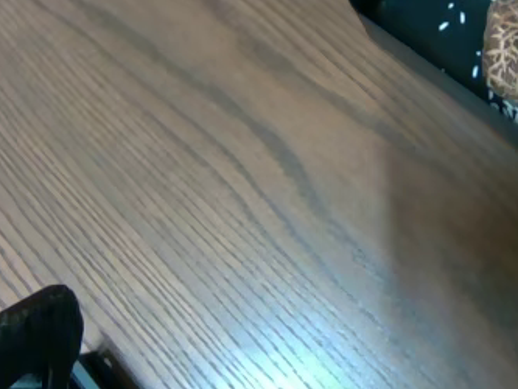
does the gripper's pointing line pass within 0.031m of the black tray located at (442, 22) no
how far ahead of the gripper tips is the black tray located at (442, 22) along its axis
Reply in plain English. 0.230m more.
